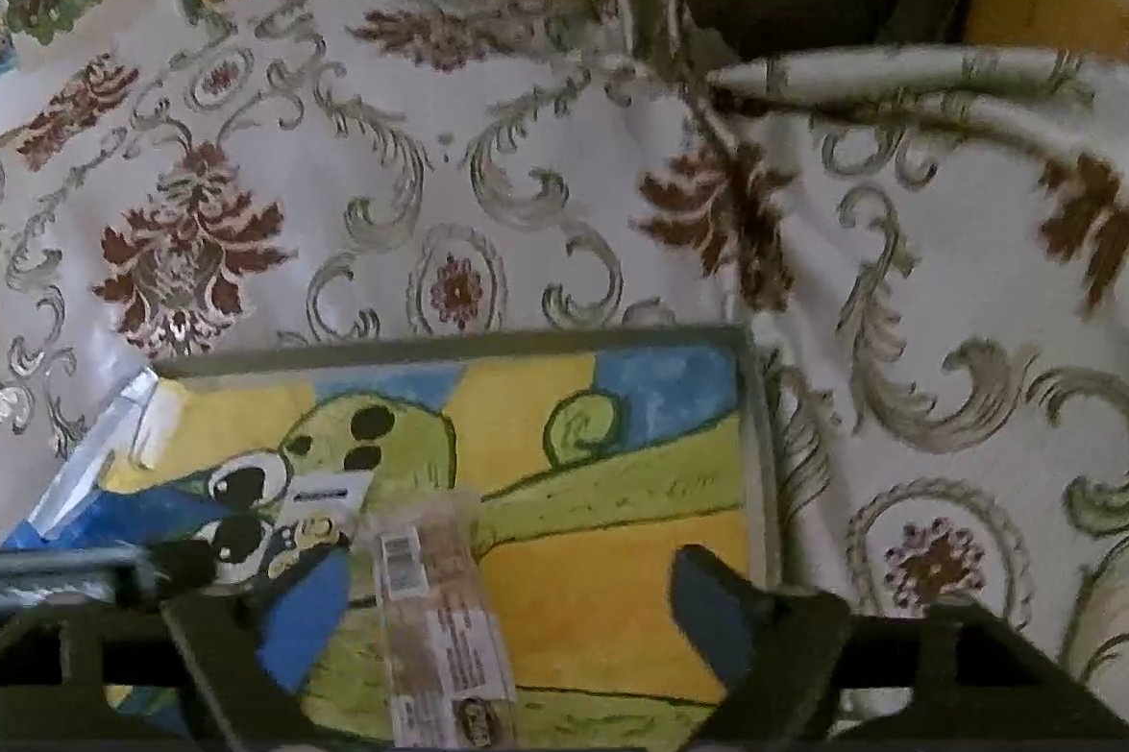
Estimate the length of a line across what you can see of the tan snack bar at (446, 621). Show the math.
Physical span: about 3.8 cm
Edge pixels: (381, 634), (495, 613)
Apparent span = sqrt((495 - 381)^2 + (634 - 613)^2) = 116 px
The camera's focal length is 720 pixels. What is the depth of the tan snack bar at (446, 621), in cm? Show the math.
Distance = focal length * physical span / apparent span = 720 * 3.8 / 116 = 23.6 cm
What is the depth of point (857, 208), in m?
0.346
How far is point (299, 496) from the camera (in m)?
0.323
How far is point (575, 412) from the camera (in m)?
0.327
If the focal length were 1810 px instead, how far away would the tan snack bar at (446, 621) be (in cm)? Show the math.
Distance = focal length * physical span / apparent span = 1810 * 3.8 / 116 = 59.3 cm
